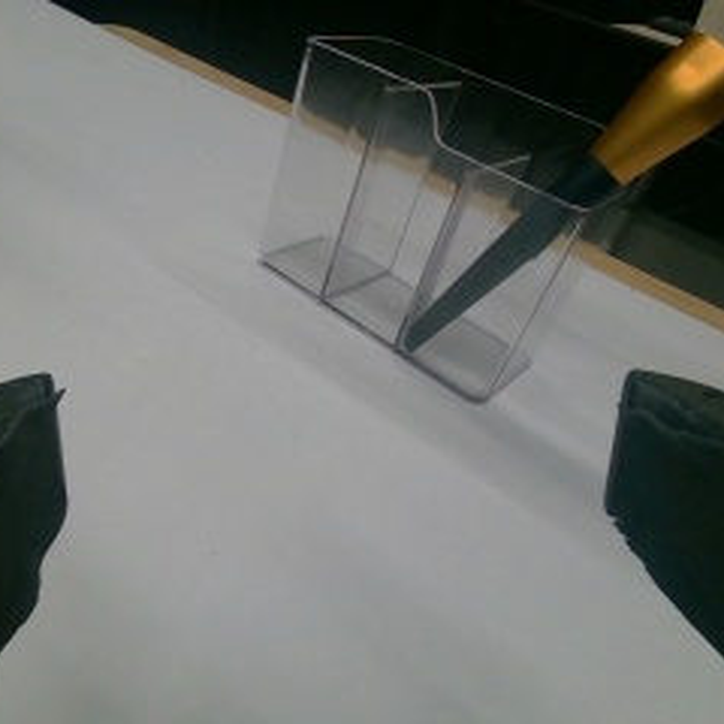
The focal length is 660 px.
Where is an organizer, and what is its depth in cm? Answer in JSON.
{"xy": [423, 149], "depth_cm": 23.7}
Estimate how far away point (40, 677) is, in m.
0.143
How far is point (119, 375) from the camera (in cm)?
22.8
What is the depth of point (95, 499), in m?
0.184
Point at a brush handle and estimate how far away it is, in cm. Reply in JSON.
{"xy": [589, 182], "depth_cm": 22.8}
